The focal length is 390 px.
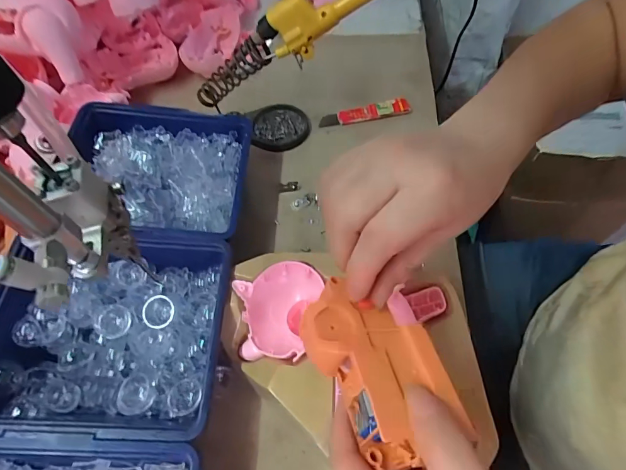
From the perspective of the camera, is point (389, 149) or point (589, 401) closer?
point (389, 149)

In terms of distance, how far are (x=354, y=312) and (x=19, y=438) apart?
0.215 m

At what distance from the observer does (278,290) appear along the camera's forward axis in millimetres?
316

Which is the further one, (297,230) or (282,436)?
(297,230)

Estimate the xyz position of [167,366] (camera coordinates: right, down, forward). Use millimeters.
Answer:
(-112, 101, 295)

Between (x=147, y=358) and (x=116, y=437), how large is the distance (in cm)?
6.5

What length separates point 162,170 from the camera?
36.4cm

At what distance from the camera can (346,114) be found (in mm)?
445

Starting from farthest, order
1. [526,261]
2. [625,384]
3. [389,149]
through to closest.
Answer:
[526,261] → [625,384] → [389,149]

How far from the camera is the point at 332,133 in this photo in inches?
17.53

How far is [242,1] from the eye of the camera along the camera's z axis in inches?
21.65

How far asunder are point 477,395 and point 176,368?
0.221 meters

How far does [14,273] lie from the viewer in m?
0.120

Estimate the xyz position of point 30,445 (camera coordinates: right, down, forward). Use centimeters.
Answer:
(-16.8, 12.5, 22.9)

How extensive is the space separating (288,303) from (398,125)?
0.828ft

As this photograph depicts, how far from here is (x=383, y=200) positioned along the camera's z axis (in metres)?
0.182

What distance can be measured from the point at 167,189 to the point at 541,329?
1.189 ft

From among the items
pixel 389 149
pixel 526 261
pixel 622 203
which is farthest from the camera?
pixel 622 203

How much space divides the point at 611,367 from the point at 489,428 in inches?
3.64

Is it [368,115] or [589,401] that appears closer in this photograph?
[589,401]

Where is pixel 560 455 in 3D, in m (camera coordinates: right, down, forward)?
(0.185, 0.164, 0.287)

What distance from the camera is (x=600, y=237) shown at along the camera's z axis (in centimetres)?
79.0

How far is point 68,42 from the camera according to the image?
0.375 meters
